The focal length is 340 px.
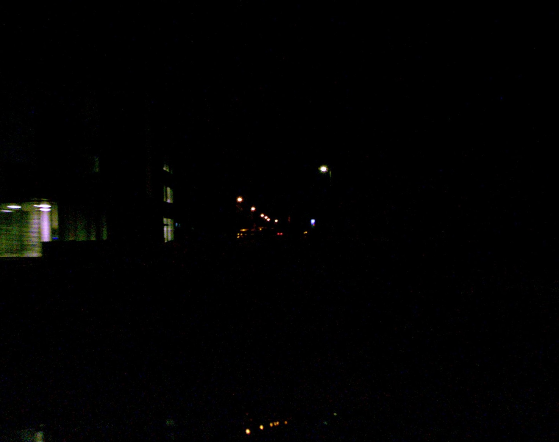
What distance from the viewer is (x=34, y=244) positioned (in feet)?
55.5

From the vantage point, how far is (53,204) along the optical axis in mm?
17510

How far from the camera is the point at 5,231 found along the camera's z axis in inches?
666

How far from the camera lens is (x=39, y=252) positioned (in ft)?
55.1
